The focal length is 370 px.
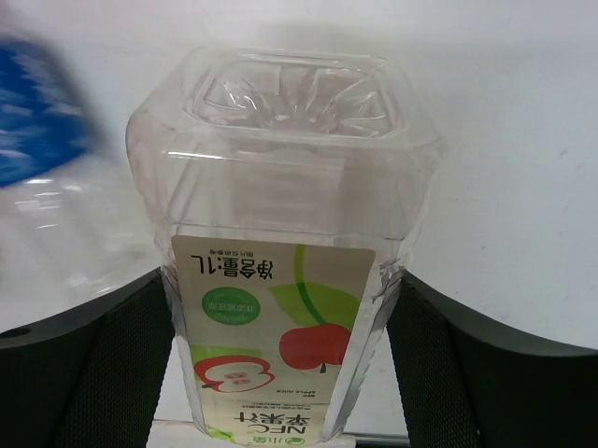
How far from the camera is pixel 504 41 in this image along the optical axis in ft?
0.674

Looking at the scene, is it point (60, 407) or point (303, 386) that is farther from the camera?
point (303, 386)

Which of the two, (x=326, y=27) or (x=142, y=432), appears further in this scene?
(x=326, y=27)

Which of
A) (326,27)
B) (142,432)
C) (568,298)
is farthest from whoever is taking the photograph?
(568,298)

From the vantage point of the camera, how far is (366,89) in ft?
0.712

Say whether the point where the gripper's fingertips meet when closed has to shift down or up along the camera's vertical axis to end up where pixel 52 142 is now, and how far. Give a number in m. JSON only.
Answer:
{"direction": "up", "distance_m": 0.066}

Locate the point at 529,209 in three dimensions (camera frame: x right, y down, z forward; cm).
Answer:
(16.2, -1.4, 25.5)

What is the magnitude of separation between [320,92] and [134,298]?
0.162m

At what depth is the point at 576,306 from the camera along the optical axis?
296 mm

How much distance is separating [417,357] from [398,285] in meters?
0.027

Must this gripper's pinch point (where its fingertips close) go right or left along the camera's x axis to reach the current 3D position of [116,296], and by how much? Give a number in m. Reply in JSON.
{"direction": "left", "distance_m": 0.046}

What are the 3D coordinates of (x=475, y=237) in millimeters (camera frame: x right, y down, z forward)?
(130, 6, 270)

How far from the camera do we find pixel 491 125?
0.228 metres

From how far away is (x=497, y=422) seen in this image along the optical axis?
6.6cm

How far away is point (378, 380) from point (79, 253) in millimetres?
295

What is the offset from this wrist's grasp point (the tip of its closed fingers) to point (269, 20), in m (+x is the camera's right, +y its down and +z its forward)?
(-0.011, -0.137, 0.058)

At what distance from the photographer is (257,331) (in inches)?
4.96

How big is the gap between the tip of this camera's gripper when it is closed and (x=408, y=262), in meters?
0.148

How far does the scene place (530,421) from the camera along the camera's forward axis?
58 mm

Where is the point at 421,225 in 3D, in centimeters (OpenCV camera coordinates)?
(8.9, -0.3, 26.6)

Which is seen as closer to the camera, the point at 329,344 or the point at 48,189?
the point at 329,344

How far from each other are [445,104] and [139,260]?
0.256m

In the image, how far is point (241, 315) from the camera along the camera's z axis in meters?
0.122

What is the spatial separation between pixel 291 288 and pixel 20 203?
27.2 centimetres

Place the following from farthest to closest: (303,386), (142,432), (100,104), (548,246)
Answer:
(548,246) > (100,104) > (303,386) > (142,432)

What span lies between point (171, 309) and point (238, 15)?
0.559 ft

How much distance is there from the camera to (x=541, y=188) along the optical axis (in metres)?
0.247
